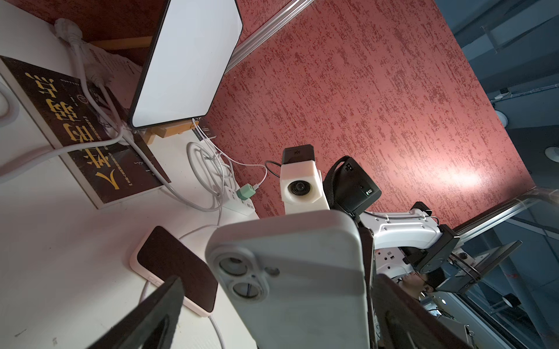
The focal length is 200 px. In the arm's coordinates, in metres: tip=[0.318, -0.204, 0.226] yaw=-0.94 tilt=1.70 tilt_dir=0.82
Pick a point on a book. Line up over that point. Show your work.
Book: at (111, 172)
Where the gripper would land: (277, 284)
Error right in the picture ≈ -0.144 m
Error up in the picture ≈ 0.198 m
Picture right, in the arm's axes = (cos(yaw), sin(yaw)) = (cos(-0.94), sin(-0.94)) = (0.590, -0.808)
Picture up, in the arm's axes = (-sin(yaw), cos(yaw)) = (0.808, 0.590)
Move = error right × picture right + error up × picture up = -0.144 × (0.590, -0.808) + 0.198 × (0.808, 0.590) = (0.075, 0.233) m
Target = tip + move = (0.318, -0.204) + (0.075, 0.233) = (0.393, 0.029) m
Length of the move = √(0.075² + 0.233²) = 0.245 m
Already lined up (within 0.02 m)? 0.245 ≥ 0.02, so no
